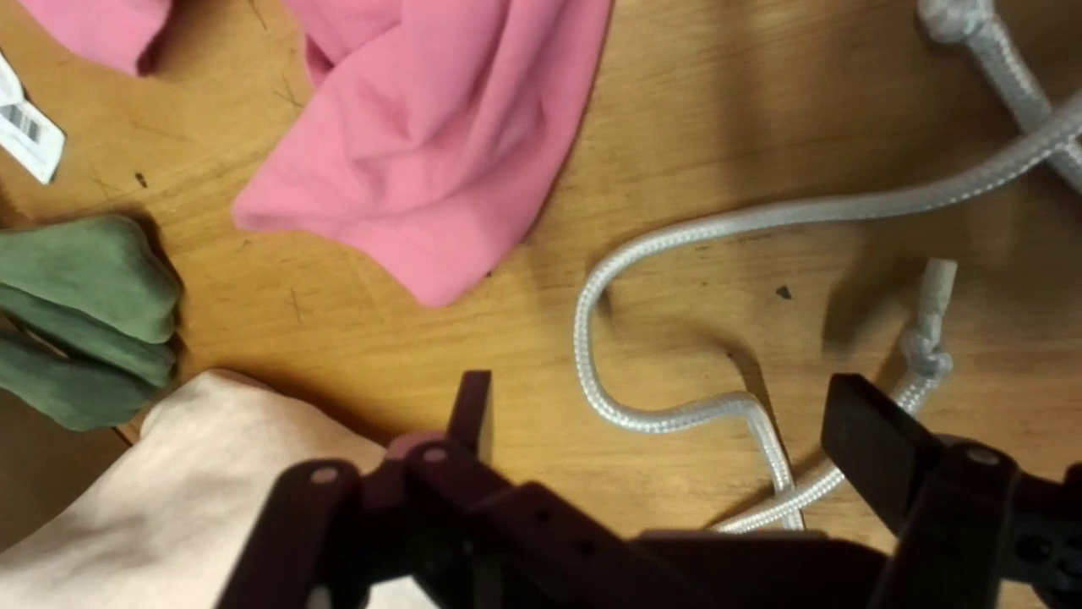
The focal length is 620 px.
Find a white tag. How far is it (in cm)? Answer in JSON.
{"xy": [34, 142], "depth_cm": 24.8}
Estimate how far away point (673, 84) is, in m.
0.155
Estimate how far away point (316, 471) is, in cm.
10.6
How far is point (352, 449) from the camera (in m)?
0.255
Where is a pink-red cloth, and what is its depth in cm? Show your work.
Position in the image: (439, 145)
Opposite edges: (312, 100), (561, 163)
Size in pixels = √((561 − 312)² + (163 − 100)²) = 257 px
Actual size ≈ 6.7 cm
Distance = focal length × actual size ÷ size in pixels = 620 × 6.7 ÷ 257 = 16.2 cm
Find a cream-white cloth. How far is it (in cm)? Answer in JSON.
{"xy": [228, 466], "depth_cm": 25.2}
